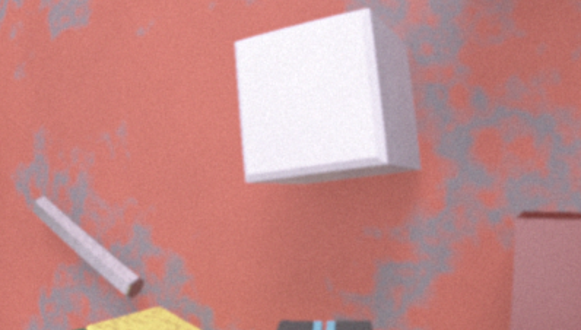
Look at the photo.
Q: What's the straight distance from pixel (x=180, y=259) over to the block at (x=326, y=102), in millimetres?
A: 73
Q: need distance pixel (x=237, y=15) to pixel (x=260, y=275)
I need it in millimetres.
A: 69
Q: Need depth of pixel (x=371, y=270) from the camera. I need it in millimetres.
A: 119
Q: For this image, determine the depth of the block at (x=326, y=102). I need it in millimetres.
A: 95
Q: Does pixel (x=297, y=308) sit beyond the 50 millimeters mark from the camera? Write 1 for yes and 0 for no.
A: 1
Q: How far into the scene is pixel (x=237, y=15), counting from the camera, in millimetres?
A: 140
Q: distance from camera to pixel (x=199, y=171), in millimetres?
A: 143
